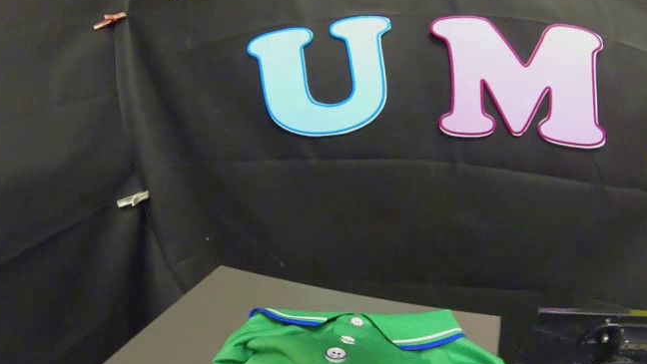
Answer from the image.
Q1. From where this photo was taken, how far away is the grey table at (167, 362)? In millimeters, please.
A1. ~273 millimeters

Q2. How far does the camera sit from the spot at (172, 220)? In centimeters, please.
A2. ~98.7 centimeters

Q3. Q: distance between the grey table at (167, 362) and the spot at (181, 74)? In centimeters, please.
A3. ~84.6 centimeters

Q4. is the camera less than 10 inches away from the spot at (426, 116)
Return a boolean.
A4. false

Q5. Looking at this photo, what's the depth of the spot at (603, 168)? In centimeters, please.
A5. ~52.4 centimeters

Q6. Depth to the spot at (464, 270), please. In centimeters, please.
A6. ~75.1 centimeters

